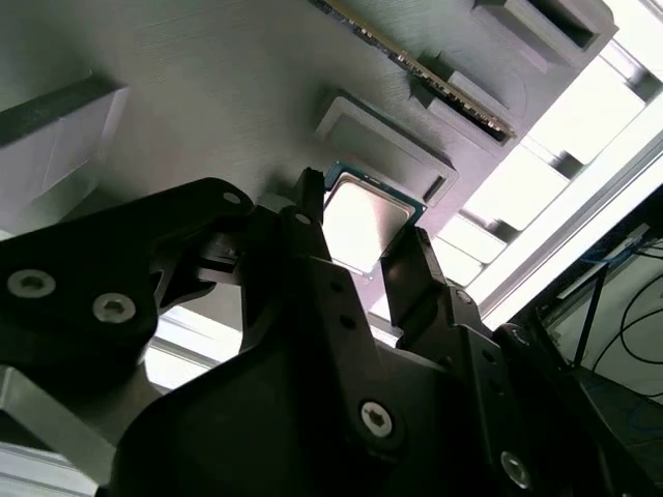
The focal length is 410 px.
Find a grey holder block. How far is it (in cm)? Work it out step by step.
Pixel: (357, 132)
Edge pixels: (324, 114), (446, 191)
Apparent span = sqrt((446 - 324)**2 + (191 - 114)**2) = 144 px
Real span ~ 5.7 cm
Distance from the camera = focal length * real span / apparent span = 410 * 5.7 / 144 = 16.2 cm
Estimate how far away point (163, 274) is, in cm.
9.4
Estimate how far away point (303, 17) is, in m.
0.140
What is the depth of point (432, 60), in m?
0.148
